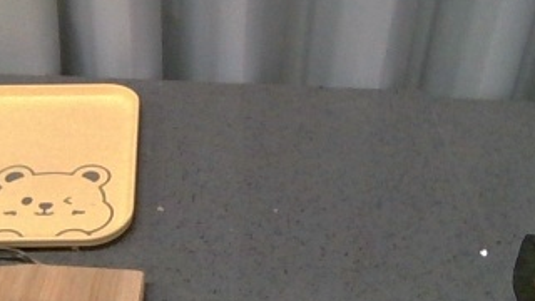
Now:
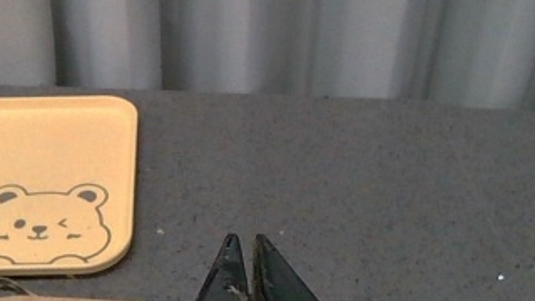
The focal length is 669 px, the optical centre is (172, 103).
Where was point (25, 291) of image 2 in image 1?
[33, 261]
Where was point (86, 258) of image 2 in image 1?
[89, 232]
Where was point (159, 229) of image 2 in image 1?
[159, 207]
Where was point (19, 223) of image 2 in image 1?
[26, 200]
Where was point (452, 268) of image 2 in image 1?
[437, 243]
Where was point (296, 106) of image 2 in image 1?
[292, 95]
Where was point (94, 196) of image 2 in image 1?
[97, 176]
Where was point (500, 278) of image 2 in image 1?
[482, 253]
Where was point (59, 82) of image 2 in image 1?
[64, 71]
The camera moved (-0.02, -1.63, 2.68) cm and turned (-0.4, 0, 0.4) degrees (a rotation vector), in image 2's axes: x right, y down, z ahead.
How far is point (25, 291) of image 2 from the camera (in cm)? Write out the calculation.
Same point in image 1: (33, 261)
Lens distortion: small
With the camera's turn undone = (33, 261) rotated by (0.4, 0, -0.4) degrees = (34, 257)
Parallax in y = 257 - 291 = -34 px
Pixels from centre = 257 - 103 = 154 px
Depth = (focal length * move down - pixels from centre * move ahead) / parallax = (669 * (-1.63) - 154 * 2.68) / (-34) = (-1090.47 - 412.72) / (-34) = -1503.19 / (-34) = 44.2 cm
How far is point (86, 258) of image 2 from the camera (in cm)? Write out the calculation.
Same point in image 1: (89, 232)
Lens distortion: small
With the camera's turn undone = (89, 232) rotated by (0.4, 0, -0.4) degrees = (90, 228)
Parallax in y = 228 - 258 = -30 px
Pixels from centre = 228 - 103 = 125 px
Depth = (focal length * move down - pixels from centre * move ahead) / parallax = (669 * (-1.63) - 125 * 2.68) / (-30) = (-1090.47 - 335) / (-30) = -1425.47 / (-30) = 47.5 cm
